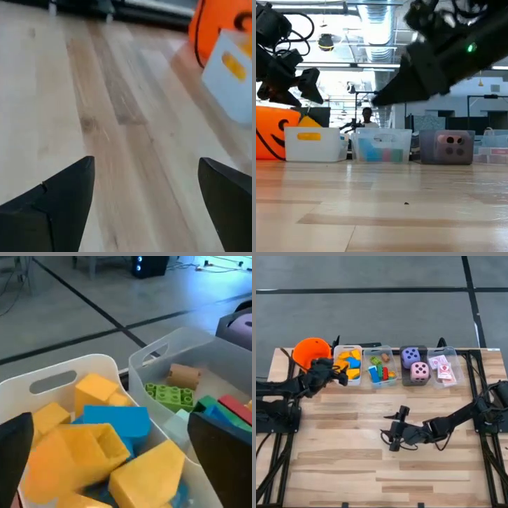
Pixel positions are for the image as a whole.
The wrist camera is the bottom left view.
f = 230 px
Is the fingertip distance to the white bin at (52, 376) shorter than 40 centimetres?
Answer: yes
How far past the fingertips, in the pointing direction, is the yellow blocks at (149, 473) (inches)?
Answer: Looks like 1.8 inches.
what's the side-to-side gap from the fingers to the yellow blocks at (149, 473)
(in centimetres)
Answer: 3.3 centimetres to the right or so.
